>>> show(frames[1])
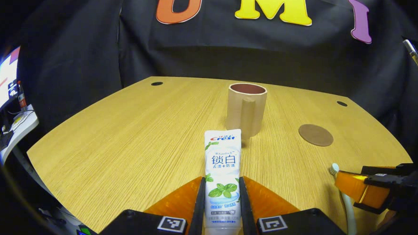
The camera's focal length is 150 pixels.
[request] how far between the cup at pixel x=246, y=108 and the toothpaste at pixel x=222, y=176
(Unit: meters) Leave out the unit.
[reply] 0.141
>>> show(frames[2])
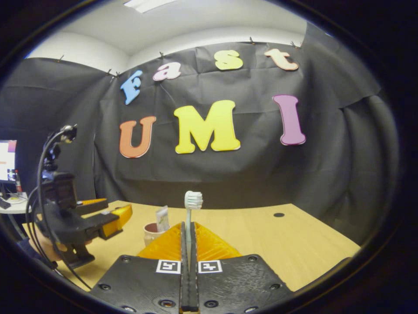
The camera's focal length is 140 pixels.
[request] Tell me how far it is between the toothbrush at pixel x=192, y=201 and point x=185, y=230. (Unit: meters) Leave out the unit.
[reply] 0.036
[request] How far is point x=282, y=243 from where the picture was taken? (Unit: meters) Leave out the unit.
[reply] 0.323
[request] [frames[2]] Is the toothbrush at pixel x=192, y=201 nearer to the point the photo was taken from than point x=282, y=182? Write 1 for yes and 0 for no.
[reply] 1
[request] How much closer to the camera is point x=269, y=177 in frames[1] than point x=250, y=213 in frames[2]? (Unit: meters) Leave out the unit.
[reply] 0.449
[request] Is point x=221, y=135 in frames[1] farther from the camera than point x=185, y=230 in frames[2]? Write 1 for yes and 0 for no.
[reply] 1
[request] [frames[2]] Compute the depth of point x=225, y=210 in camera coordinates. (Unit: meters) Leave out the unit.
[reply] 0.718
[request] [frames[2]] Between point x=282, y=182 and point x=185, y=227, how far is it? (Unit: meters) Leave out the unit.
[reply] 0.690
